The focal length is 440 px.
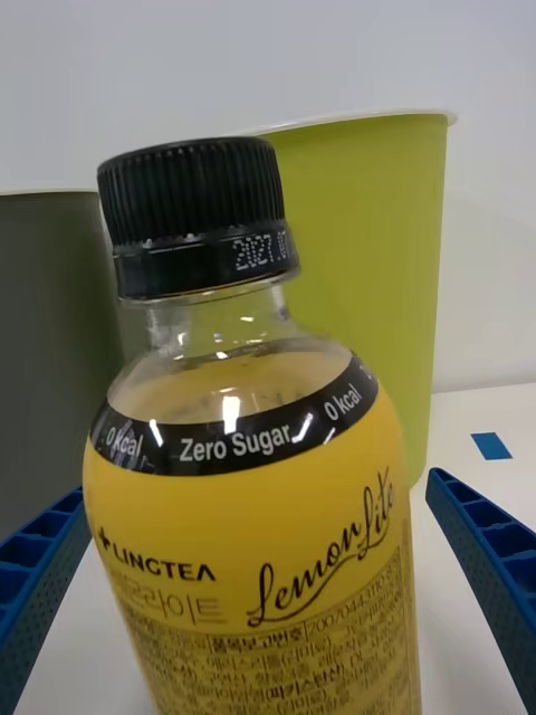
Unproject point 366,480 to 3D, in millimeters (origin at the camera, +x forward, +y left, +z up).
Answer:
(68, -16, -19)

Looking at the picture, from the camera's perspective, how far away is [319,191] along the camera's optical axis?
20.6 cm

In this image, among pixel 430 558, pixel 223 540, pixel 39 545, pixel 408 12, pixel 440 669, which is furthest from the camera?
pixel 408 12

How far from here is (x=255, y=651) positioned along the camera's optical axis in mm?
68

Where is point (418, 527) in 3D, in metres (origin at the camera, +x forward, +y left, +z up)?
(0.270, -0.094, -0.105)

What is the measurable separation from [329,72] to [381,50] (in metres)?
0.04

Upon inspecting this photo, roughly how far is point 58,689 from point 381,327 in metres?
0.24

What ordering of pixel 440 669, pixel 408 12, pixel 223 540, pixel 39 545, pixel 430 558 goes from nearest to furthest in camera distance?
1. pixel 223 540
2. pixel 39 545
3. pixel 440 669
4. pixel 430 558
5. pixel 408 12

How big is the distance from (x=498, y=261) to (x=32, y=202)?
373 mm

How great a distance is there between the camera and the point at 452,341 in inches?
16.72

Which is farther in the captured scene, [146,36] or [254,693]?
[146,36]

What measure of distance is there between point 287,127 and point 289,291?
7.6cm

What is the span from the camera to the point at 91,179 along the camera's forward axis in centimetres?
38.8

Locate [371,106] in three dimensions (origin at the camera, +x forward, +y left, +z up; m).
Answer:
(0.352, -0.085, 0.204)

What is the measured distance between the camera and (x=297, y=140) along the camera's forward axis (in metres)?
0.20

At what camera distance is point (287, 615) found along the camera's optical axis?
6.6 centimetres

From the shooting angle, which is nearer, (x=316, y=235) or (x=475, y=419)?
(x=316, y=235)

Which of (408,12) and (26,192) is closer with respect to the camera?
(26,192)

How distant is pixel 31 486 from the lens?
300 mm

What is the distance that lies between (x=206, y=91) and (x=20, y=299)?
0.749 feet

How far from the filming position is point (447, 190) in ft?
1.22

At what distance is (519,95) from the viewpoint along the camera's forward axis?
0.34m

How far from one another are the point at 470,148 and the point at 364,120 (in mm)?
217
